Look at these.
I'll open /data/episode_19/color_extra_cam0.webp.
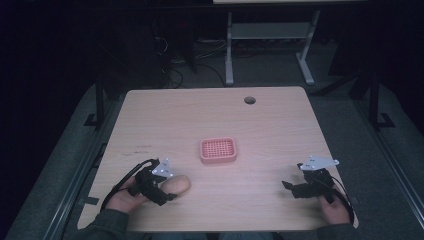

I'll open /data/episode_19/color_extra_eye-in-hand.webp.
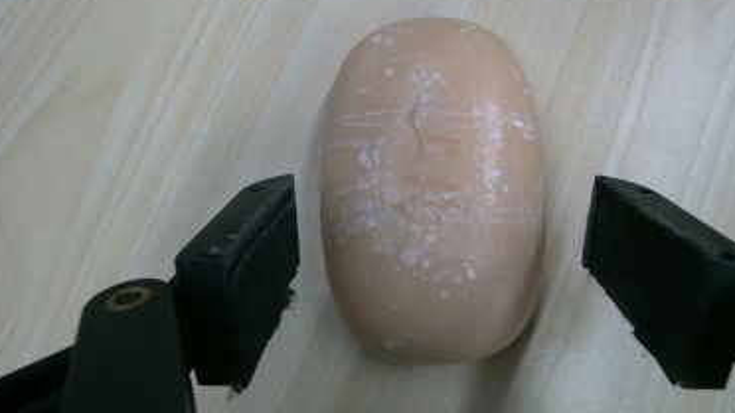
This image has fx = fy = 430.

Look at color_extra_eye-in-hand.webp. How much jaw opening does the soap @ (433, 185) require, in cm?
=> 5.6 cm
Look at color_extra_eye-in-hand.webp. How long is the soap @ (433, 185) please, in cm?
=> 8.9 cm
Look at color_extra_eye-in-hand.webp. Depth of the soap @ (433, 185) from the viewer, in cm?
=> 10.3 cm
